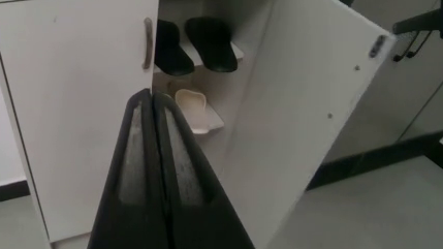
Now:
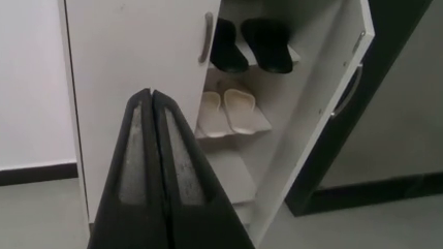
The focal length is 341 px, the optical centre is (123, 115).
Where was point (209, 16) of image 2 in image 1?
[147, 21]
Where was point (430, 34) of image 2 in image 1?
hidden
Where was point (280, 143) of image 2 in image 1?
[233, 139]
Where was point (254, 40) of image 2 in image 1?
[198, 40]
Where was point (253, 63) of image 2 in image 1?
[199, 64]
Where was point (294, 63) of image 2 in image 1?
[239, 60]
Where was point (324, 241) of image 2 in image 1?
[284, 227]
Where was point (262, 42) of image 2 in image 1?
[208, 40]
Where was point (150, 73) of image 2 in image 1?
[93, 84]
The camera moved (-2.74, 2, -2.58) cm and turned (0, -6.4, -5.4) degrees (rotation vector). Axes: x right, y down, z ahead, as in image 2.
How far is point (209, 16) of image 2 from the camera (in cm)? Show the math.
Same point in image 1: (147, 21)
Lens distortion: small
Without the rotation = (147, 21) rotated by (0, 6.4, 5.4) degrees = (195, 24)
Parallax in x = 195 - 209 = -14 px
Pixels from centre = 195 - 123 = 72 px
Depth = (focal length × move right - pixels from centre × move ahead) / parallax = (341 × (-2.74) - 72 × (-2.58)) / (-14) = (-934.34 - (-185.76)) / (-14) = -748.58 / (-14) = 53.5 cm
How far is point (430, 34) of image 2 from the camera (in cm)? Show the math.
Same point in image 1: hidden, so can't triangulate
Depth ≈ 66.6 cm
